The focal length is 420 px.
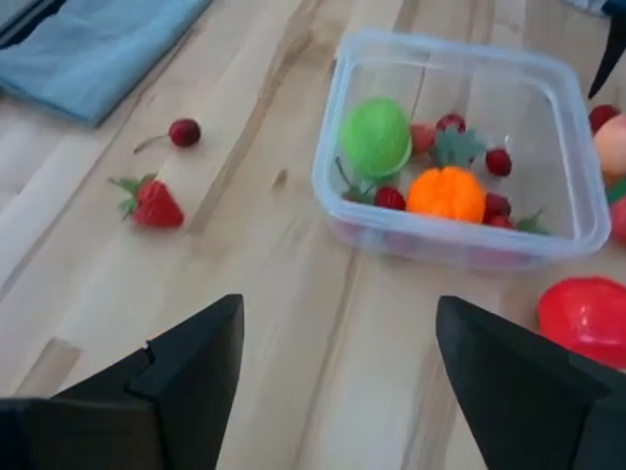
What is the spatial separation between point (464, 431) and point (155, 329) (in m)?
0.194

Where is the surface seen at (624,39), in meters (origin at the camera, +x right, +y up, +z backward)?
(0.241, 0.151, -0.332)

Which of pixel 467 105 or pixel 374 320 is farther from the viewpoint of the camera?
pixel 467 105

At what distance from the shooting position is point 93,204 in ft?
1.011

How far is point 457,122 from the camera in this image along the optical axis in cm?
33.9

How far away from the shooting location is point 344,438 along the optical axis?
236mm

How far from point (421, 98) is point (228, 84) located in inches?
6.91

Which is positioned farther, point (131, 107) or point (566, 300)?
point (131, 107)

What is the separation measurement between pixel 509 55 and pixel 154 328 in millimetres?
315

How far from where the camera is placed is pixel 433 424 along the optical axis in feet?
0.795

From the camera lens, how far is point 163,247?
11.51 inches

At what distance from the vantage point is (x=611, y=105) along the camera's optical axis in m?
0.396

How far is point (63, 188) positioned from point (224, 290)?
153mm

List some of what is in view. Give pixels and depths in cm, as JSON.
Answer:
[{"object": "green ball", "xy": [376, 137], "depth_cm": 29.3}, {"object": "strawberry", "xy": [154, 204], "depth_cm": 28.2}, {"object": "orange ball", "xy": [445, 196], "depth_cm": 27.9}]

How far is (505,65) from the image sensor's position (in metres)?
0.315

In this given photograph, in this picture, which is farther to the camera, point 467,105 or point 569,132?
point 467,105

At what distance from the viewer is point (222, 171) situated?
33.0 centimetres

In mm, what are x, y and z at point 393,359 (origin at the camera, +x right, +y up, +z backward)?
(49, -77, -260)
